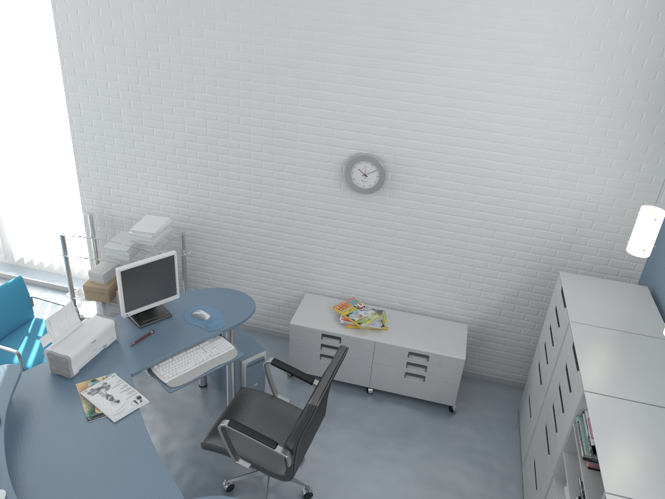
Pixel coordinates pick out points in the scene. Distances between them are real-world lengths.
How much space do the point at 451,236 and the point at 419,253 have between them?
0.87ft

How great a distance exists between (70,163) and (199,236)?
3.87 feet

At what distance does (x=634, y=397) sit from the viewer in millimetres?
2624

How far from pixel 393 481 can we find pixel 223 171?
7.85ft

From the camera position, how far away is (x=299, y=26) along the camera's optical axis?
360cm

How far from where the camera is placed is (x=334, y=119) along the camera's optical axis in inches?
150

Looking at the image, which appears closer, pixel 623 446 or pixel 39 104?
pixel 623 446

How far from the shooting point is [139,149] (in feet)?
14.0

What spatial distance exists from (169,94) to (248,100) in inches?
22.9

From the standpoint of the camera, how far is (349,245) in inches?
166

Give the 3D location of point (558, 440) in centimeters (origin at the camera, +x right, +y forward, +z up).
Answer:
(115, 292, -97)

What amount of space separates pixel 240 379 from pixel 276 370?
54 cm

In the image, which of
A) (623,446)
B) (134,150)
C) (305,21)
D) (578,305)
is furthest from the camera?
(134,150)

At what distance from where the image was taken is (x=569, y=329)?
310 cm

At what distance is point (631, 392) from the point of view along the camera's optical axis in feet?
8.70

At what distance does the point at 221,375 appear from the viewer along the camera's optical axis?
406cm

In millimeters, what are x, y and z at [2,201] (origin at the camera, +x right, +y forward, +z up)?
(-2783, 4863, 403)

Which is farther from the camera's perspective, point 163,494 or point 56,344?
point 56,344

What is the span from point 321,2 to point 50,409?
8.94 feet

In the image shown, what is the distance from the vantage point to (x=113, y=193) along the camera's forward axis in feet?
14.8

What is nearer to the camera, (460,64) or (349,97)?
(460,64)

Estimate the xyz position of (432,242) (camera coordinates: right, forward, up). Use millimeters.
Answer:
(703, 4033, 52)

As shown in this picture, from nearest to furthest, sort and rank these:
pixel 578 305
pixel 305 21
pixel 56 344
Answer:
1. pixel 56 344
2. pixel 578 305
3. pixel 305 21
